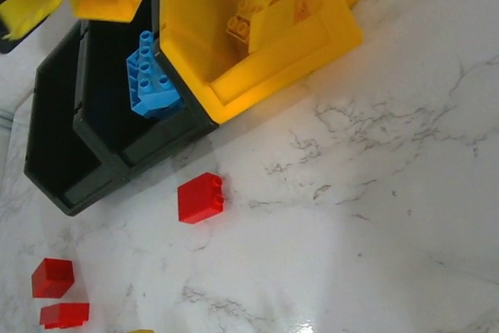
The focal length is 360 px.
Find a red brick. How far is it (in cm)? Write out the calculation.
Position in the image: (199, 196)
Edges: (200, 175), (201, 221)
Apparent span = √((201 - 200)² + (221 - 175)²) = 46 px
Actual span ≈ 3.7 cm
Depth = focal length × actual span / apparent span = 360 × 3.7 / 46 = 29.0 cm
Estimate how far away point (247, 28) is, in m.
0.284
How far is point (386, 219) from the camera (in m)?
0.208
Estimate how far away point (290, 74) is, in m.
0.239
